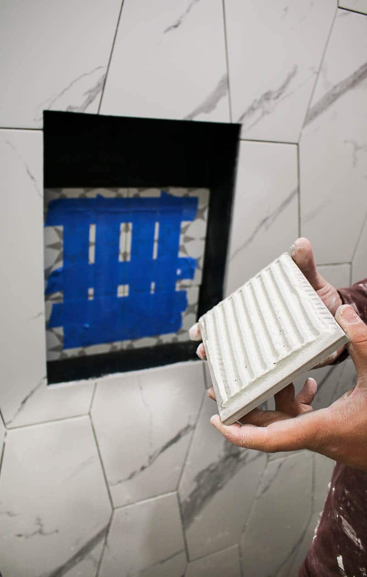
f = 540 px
Quick one: is the recessed shower niche located at column 131, row 238 under 700 millimetres wide? True or false? true
